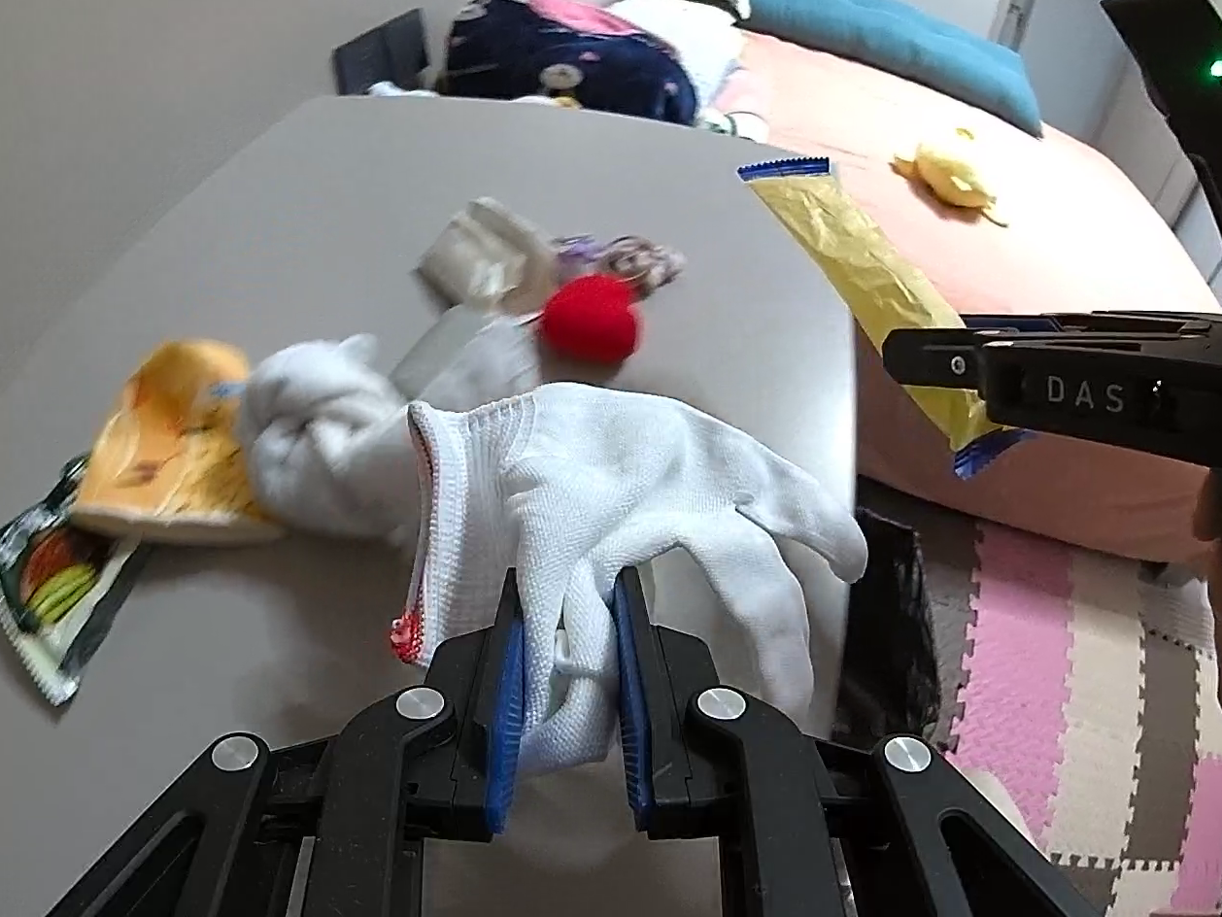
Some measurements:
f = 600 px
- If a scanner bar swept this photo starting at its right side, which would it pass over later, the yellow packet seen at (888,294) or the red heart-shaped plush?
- the red heart-shaped plush
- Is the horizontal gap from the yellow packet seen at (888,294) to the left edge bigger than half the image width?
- yes
